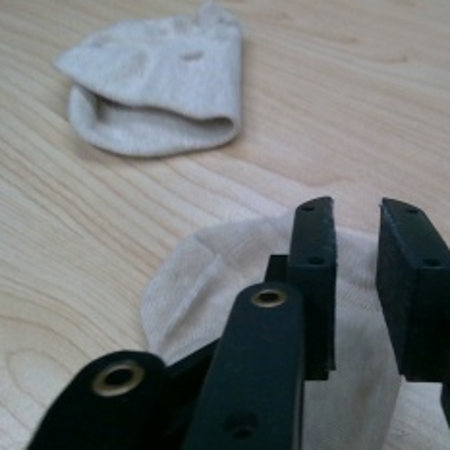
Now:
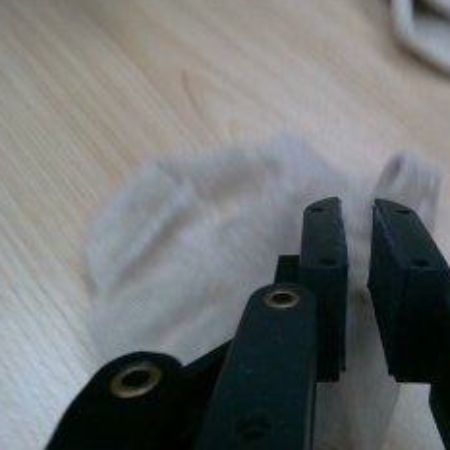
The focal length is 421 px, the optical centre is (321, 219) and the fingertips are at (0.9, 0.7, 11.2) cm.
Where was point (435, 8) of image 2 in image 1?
[108, 101]
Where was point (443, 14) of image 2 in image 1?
[116, 104]
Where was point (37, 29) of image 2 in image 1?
out of view
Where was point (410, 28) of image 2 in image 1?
[82, 124]
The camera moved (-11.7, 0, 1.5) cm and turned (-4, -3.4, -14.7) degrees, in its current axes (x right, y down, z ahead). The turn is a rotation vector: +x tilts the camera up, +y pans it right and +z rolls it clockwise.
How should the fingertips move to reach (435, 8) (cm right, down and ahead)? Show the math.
Same point in image 1: (108, 101)
Lens distortion: small
With the camera's turn undone = (108, 101) rotated by (4, 3.4, 14.7) degrees = (173, 25)
Disparity in x = 173 - 435 = -262 px
Pixels from centre = 173 - 321 = -148 px
Depth = (focal length * move right - pixels from centre * move ahead) / disparity = (421 * (-11.7) - (-148) * 1.5) / (-262) = (-4925.7 - (-222)) / (-262) = -4703.7 / (-262) = 18.0 cm
Right of the camera = (x - centre x) * depth / focal length = (435 - 321) * 18.0 / 421 = 4.9 cm
Down from the camera = (y - centre y) * depth / focal length = (8 - 219) * 18.0 / 421 = -9.0 cm
Offset = (right, down, depth) - fingertips = (4.9, -9.0, 18.0) - (0.9, 0.7, 11.2) = (4.0, -9.7, 6.8) cm
If I closed now, would that point be between the fingertips? no
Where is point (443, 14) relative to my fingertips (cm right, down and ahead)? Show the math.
Same point in image 1: (116, 104)
Lens distortion: small
With the camera's turn undone = (116, 104) rotated by (4, 3.4, 14.7) degrees = (180, 30)
Disparity in x = 180 - 443 = -263 px
Pixels from centre = 180 - 321 = -141 px
Depth = (focal length * move right - pixels from centre * move ahead) / disparity = (421 * (-11.7) - (-141) * 1.5) / (-263) = (-4925.7 - (-211.5)) / (-263) = -4714.2 / (-263) = 17.9 cm
Right of the camera = (x - centre x) * depth / focal length = (443 - 321) * 17.9 / 421 = 5.2 cm
Down from the camera = (y - centre y) * depth / focal length = (14 - 219) * 17.9 / 421 = -8.7 cm
Offset = (right, down, depth) - fingertips = (5.2, -8.7, 17.9) - (0.9, 0.7, 11.2) = (4.3, -9.4, 6.7) cm
If I closed now, would that point be between the fingertips? no
